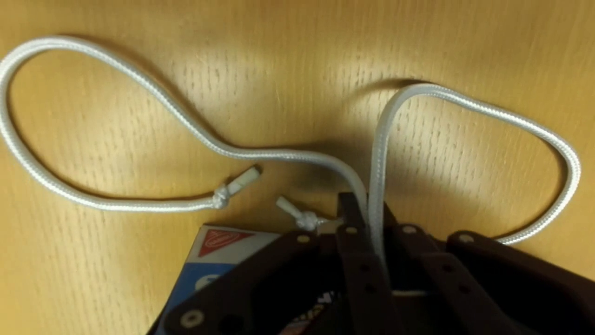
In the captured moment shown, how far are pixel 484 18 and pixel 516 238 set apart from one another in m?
0.134

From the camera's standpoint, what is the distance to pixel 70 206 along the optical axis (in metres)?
0.207

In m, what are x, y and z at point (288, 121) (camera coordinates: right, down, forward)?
(-0.005, -0.027, 0.191)

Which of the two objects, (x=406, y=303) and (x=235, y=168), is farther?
(x=235, y=168)

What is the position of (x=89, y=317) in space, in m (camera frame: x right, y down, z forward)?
(-0.146, 0.103, 0.237)

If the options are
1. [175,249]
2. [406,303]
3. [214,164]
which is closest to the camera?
[406,303]

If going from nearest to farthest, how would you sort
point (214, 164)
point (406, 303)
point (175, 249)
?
point (406, 303)
point (214, 164)
point (175, 249)

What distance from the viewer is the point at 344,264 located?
99mm

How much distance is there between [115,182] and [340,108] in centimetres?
13.8

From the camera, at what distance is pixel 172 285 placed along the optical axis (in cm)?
22.9

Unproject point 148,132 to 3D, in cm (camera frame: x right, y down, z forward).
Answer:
(-8.4, -2.1, 19.2)

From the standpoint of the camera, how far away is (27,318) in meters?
0.238

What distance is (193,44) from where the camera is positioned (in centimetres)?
17.6

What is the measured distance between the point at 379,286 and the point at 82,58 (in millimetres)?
183

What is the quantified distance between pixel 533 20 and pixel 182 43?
0.180m

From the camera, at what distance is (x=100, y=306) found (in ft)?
0.769

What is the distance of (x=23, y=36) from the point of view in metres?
0.171

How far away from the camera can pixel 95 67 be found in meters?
0.179

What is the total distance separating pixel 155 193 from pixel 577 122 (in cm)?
24.7

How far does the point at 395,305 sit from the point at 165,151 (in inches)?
6.18

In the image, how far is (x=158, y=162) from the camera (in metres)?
0.198

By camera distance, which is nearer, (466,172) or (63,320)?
(466,172)

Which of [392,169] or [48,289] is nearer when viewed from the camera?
[392,169]
